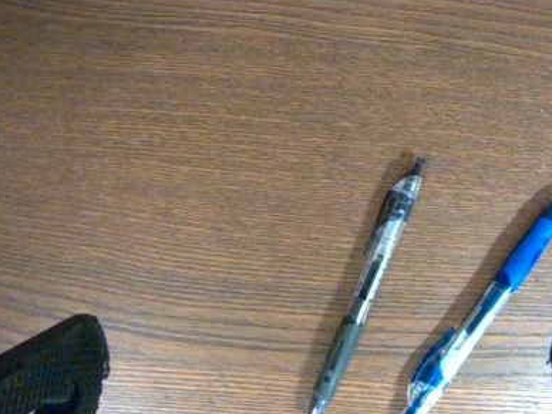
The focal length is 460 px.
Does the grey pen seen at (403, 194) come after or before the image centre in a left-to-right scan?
after
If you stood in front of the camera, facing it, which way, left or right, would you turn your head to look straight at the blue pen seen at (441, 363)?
left
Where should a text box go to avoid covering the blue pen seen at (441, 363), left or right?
left
